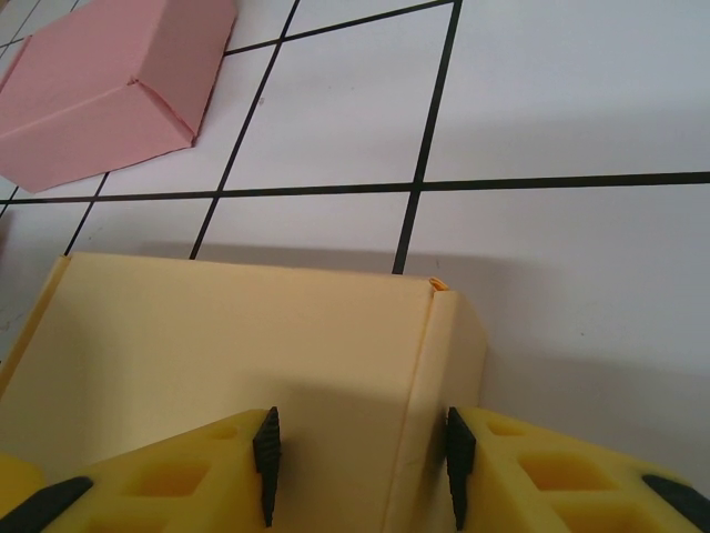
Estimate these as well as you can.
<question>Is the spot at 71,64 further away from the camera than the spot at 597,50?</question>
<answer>yes</answer>
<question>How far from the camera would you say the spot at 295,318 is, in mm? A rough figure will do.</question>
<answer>Maybe 107mm.</answer>
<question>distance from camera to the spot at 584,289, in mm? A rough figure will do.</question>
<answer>It's 121mm away.</answer>
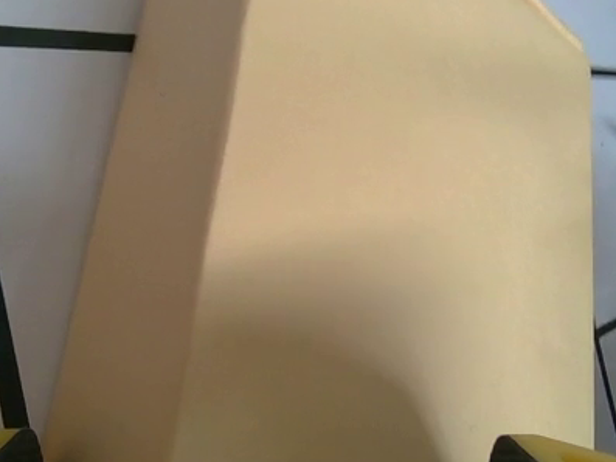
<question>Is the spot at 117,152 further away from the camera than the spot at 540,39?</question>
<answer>no</answer>
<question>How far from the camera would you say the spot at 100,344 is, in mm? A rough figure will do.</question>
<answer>Maybe 93mm.</answer>
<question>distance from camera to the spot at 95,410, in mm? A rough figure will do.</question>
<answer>It's 89mm away.</answer>
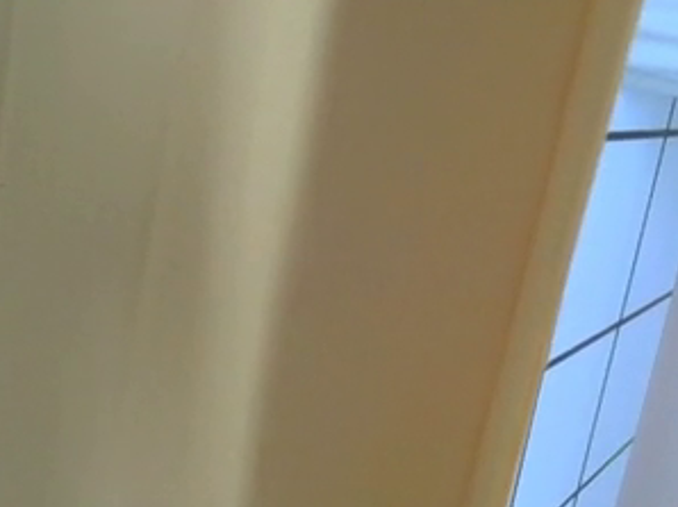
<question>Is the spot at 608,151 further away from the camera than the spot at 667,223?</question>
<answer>no</answer>
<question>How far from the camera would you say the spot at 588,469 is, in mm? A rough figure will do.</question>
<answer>Maybe 484mm.</answer>
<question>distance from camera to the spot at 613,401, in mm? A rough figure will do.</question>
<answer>It's 489mm away.</answer>
